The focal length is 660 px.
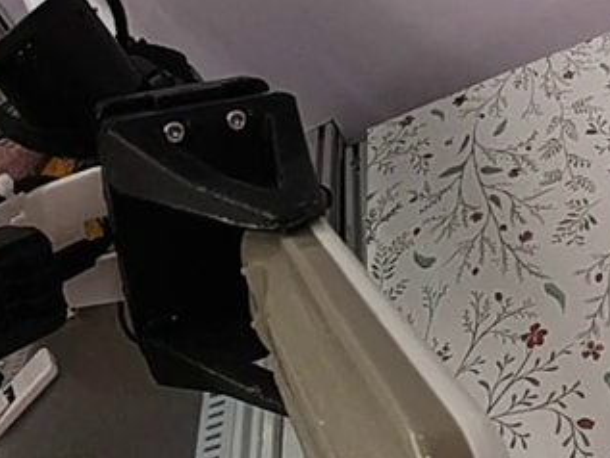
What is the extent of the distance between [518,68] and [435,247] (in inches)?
10.03

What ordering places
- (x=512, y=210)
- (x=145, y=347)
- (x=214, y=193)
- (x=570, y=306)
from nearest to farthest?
(x=214, y=193) → (x=145, y=347) → (x=570, y=306) → (x=512, y=210)

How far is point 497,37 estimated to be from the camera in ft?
2.320

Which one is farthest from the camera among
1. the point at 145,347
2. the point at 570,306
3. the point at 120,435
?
the point at 120,435

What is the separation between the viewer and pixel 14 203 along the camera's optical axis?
0.705ft

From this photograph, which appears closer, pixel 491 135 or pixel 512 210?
pixel 512 210

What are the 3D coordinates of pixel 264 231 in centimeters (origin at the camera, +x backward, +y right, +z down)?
(-16.4, -1.0, 0.1)

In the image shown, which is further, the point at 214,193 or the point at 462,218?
the point at 462,218

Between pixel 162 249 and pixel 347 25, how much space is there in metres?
0.556

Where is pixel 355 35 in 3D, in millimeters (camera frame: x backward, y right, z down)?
(-720, 53, -218)

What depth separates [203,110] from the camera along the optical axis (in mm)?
206

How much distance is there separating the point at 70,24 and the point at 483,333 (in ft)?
1.141

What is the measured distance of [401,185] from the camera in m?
0.639

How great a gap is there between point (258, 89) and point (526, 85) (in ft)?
1.601

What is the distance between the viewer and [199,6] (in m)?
0.709

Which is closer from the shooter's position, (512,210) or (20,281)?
(20,281)

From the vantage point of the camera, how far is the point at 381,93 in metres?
0.766

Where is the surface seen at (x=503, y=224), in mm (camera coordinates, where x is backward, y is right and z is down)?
(-527, 164, -3)

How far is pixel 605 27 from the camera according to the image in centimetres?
68.5

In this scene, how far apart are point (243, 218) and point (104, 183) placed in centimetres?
7.3

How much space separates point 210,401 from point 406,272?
0.682 ft

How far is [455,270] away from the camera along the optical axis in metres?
0.520

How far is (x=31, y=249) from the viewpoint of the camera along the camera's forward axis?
198 millimetres
